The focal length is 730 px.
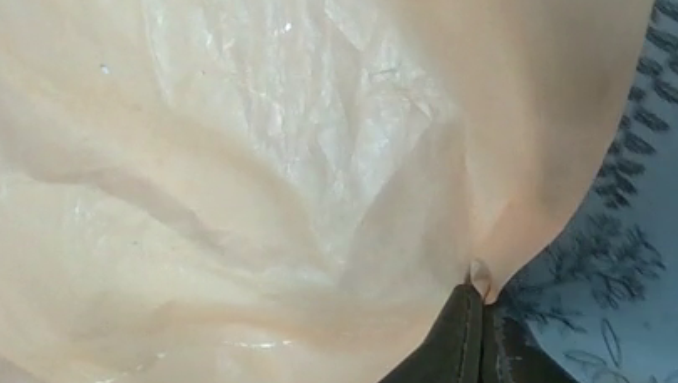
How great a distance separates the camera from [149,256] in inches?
8.64

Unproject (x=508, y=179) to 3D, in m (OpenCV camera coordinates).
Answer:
(0.033, -0.002, 0.138)

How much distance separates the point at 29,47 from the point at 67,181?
0.040 metres

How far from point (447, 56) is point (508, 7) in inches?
0.68

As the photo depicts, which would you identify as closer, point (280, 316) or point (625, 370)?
point (625, 370)

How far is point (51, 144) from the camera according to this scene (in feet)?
0.781

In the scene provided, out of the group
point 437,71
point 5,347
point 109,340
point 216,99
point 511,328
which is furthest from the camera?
point 5,347

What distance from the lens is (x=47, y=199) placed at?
246mm

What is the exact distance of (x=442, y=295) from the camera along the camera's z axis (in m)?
0.156

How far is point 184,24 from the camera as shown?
19.0 centimetres

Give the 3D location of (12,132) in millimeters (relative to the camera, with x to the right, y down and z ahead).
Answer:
(-98, -18, 249)

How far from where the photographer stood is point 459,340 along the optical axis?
109 mm

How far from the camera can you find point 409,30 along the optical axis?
146 mm

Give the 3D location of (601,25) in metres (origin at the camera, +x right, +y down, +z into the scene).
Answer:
(0.045, -0.029, 0.119)

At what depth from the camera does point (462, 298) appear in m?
0.134

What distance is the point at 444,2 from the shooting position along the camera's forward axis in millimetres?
139

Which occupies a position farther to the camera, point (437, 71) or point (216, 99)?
point (216, 99)

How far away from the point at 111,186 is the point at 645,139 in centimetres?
15.8

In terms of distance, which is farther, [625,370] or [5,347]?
[5,347]

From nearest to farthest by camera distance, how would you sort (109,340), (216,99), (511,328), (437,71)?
1. (511,328)
2. (437,71)
3. (216,99)
4. (109,340)

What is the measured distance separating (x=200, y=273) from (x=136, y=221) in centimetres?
2.7

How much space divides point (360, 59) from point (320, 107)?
16 mm

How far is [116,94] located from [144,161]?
0.78 inches
